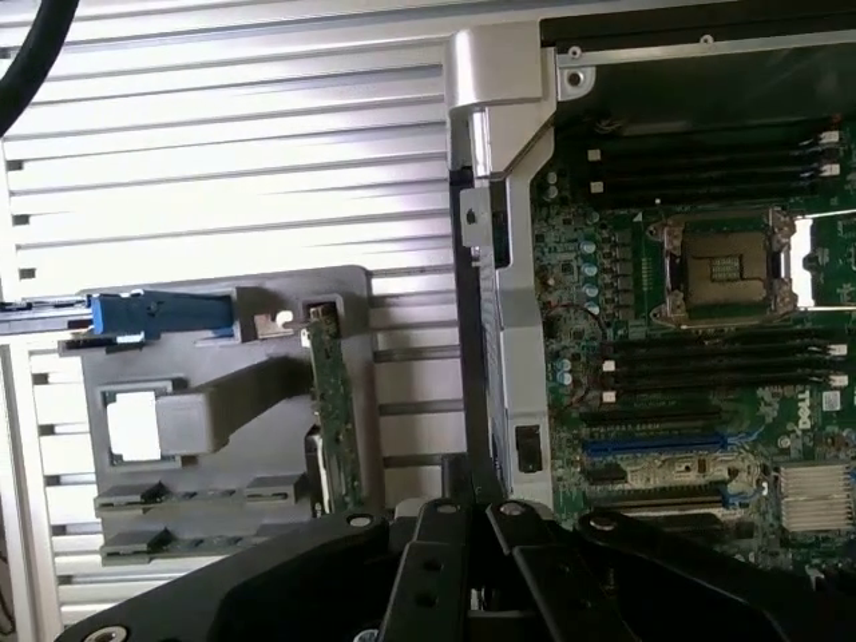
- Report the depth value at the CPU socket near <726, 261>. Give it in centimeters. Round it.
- Approximately 35cm
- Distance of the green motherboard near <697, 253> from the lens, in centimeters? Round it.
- Approximately 35cm
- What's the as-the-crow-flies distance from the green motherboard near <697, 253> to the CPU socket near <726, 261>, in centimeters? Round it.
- Approximately 2cm
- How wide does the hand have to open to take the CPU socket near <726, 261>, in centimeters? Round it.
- Approximately 8cm
